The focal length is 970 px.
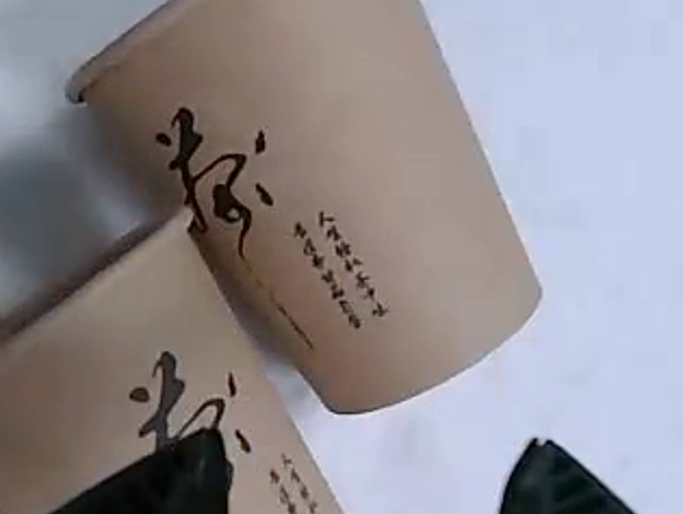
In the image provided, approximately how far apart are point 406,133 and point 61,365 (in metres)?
0.077

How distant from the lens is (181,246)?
16.6 cm

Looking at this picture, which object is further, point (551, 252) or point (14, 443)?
point (551, 252)

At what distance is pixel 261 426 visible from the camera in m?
0.169

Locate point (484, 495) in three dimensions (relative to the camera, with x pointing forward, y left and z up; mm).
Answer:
(245, -36, -60)

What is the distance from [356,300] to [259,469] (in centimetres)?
3.9

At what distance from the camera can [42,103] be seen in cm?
22.3

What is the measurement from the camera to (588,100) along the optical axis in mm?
270

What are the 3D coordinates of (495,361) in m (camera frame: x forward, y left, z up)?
(0.250, -0.039, -0.026)

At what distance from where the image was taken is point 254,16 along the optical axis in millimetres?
170

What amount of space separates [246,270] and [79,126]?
6.2 centimetres

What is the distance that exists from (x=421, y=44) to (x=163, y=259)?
66 millimetres

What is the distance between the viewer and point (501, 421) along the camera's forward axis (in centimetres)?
24.9

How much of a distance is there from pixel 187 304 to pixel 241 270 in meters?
0.034

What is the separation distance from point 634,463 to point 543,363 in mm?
36

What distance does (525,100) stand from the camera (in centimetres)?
26.4

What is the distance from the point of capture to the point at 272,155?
0.179 meters

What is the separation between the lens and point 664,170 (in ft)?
0.900

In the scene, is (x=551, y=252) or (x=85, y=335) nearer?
(x=85, y=335)

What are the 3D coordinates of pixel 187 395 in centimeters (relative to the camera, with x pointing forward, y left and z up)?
(15.6, 2.5, -2.3)

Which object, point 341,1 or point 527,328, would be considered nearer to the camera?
point 341,1
